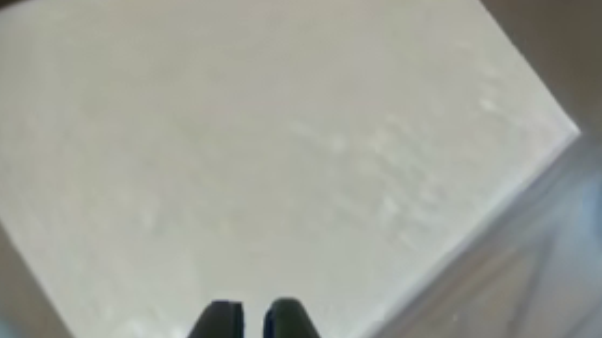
Is the spot at pixel <499, 16> more in the foreground than the spot at pixel <83, 207>? No.
Less than 23 inches from the camera: is that where the spot at pixel <421, 80> is? Yes.
camera to the spot at pixel <197, 110> distance pls 8.7 inches.
Distance of the spot at pixel <76, 39> from the lens? 8.0 inches.
Estimate, in the real 3D scene, the distance from the spot at pixel <83, 207> to the spot at pixel <499, 16>. 13.5 inches.
